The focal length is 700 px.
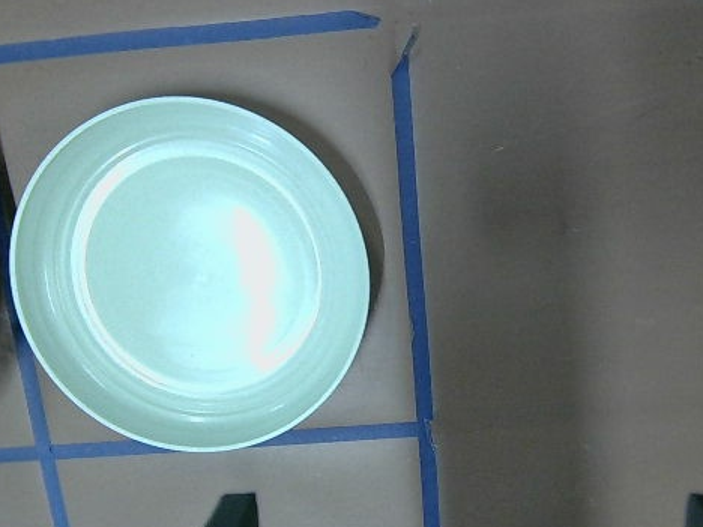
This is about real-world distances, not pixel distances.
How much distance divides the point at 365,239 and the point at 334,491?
0.539 feet

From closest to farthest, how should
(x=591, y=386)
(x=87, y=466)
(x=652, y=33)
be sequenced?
(x=652, y=33) < (x=591, y=386) < (x=87, y=466)

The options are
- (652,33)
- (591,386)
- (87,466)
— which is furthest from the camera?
(87,466)

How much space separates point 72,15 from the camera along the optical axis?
39.6cm

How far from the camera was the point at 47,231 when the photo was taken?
1.334 feet

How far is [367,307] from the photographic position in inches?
15.51

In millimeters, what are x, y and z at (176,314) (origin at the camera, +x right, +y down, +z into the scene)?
(-102, 30, 421)

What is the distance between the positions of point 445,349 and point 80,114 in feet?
0.810

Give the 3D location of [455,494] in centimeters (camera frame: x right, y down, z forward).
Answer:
(6.6, 14.6, 43.5)

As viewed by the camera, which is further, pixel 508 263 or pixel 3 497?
pixel 3 497

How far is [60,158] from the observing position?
0.391m

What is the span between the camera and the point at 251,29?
0.388 metres

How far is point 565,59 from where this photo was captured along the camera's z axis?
1.226ft

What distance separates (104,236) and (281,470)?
0.583ft

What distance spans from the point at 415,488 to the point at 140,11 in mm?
321

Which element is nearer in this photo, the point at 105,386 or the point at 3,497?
the point at 105,386

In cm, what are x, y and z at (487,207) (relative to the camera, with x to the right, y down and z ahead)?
(7.7, -3.2, 39.5)

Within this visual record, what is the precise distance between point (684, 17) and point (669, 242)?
121mm

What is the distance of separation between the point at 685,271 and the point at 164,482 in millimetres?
345

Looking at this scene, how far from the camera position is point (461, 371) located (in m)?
0.418

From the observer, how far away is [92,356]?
42.4cm

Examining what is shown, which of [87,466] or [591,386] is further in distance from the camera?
[87,466]

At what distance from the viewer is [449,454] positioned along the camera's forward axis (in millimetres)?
430
